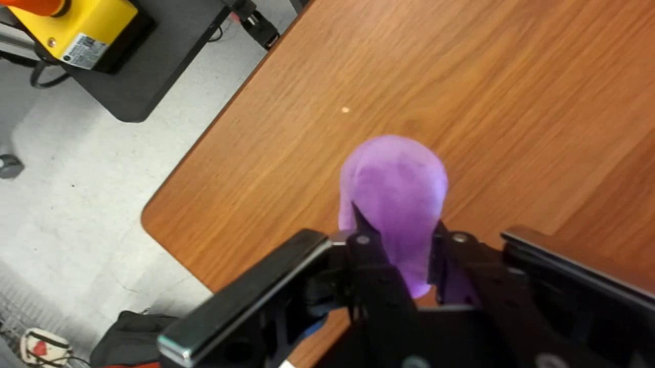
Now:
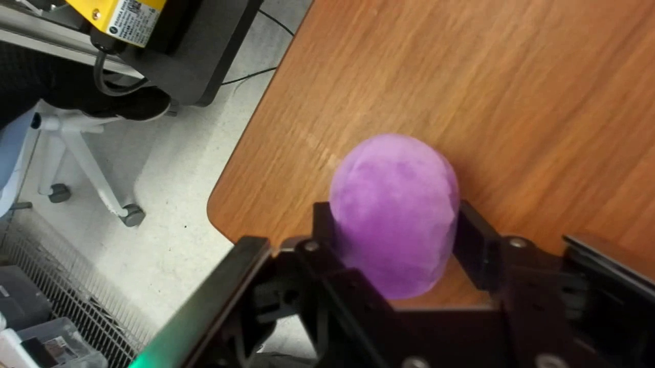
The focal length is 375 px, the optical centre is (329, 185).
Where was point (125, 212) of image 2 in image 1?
[1, 164]
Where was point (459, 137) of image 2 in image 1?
[329, 199]
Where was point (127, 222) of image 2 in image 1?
[2, 174]
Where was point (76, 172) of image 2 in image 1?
out of view
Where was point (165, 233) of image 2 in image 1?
[47, 189]
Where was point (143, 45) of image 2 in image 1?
[90, 68]
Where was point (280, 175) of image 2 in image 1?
[205, 203]
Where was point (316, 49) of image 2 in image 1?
[243, 119]
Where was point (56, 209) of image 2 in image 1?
out of view
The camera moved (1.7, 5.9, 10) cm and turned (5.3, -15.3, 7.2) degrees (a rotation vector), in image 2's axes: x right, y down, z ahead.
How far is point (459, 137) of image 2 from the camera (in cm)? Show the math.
Same point in image 1: (329, 199)
Lens distortion: small
Corrected for the turn = (329, 199) rotated by (-5.3, 15.3, -7.2) degrees = (436, 229)
Disparity in y = 229 − 137 = 92 px
Pixels from centre = 229 − 185 = 44 px
Depth = (focal length × move down − pixels from centre × move ahead) ÷ disparity = (375 × 5.9 − 44 × 10) ÷ 92 = (2212.5 − 440) ÷ 92 = 1772.5 ÷ 92 = 19.3 cm
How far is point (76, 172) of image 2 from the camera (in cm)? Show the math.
Same point in image 1: out of view, so can't triangulate
Depth by eye ≈ 129.3 cm
